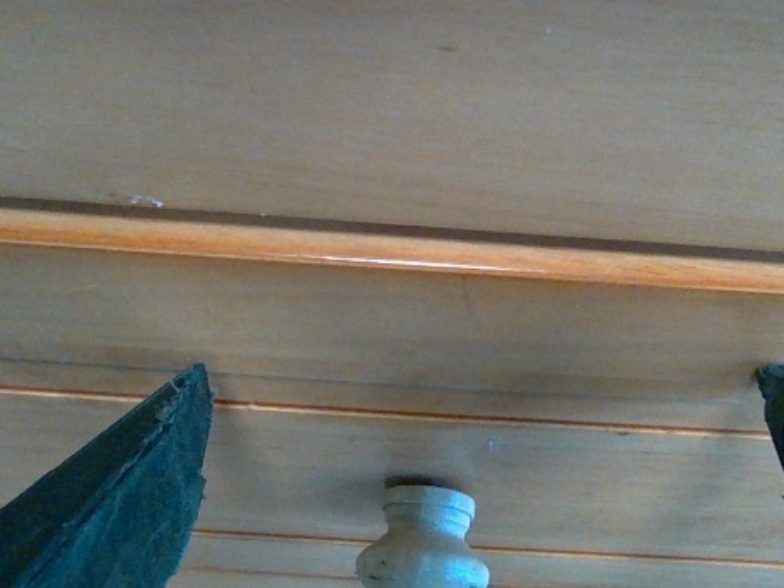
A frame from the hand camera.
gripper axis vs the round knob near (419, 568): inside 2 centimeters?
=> nope
